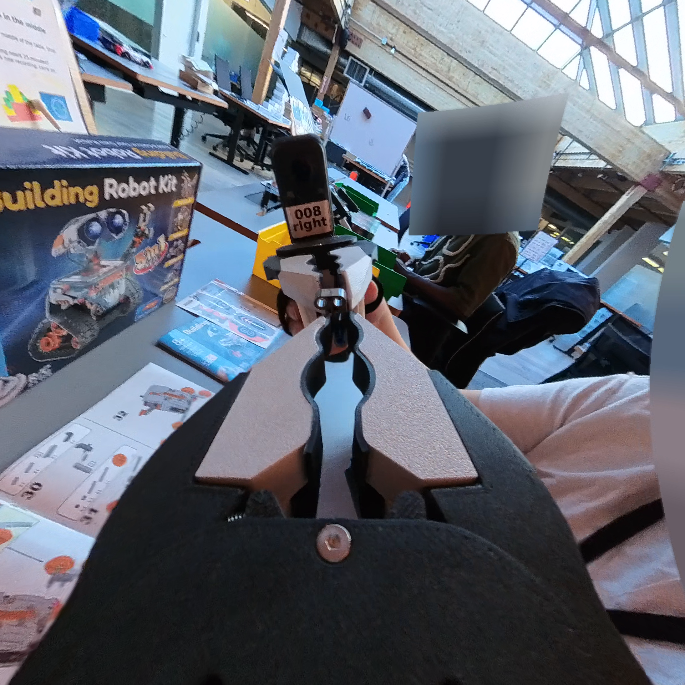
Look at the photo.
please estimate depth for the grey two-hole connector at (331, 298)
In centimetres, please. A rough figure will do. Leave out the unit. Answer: 14
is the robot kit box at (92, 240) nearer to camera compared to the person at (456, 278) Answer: Yes.
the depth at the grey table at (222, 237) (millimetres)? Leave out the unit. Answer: 740
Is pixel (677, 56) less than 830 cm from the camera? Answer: Yes.
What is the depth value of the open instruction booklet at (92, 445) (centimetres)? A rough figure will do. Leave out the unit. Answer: 28
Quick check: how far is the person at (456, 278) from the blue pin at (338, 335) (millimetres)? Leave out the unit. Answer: 1119
